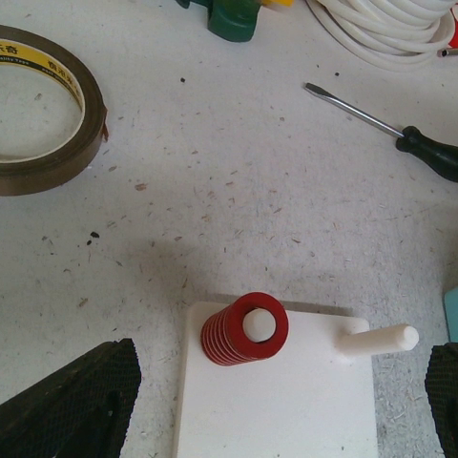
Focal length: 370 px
Q1. Advance the TCP 0.095 m along its approach direction: would it remain short of the red large spring? Yes or no?
A1. No.

Q2. Relative to the gripper, where exactly is the white base plate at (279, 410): left/right, above/below, ahead/behind?
A2. 0.005 m to the left; 0.106 m down; 0.071 m forward.

Q3. What left/right and up/down correction puts the tape roll dead ahead of the jaws?
A3. 0.155 m to the left; 0.046 m up.

Q4. Determine if the screwdriver is positioned left of the end effector. Yes or no?
A4. No.

